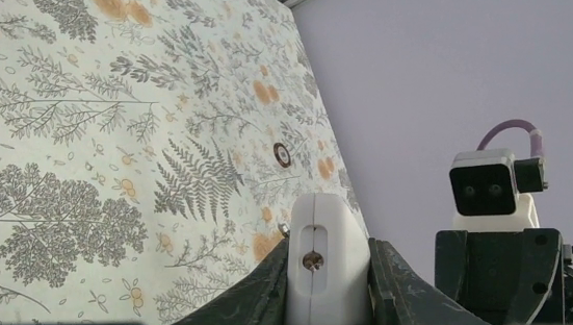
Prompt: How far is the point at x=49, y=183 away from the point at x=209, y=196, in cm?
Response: 17 centimetres

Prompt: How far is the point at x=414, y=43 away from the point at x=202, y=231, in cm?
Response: 60 centimetres

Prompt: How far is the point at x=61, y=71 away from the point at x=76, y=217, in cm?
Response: 13 centimetres

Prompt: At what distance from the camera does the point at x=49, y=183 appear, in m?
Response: 0.35 metres

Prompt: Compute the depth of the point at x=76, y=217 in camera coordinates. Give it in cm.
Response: 36 centimetres

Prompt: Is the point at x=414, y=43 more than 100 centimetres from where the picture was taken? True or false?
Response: false

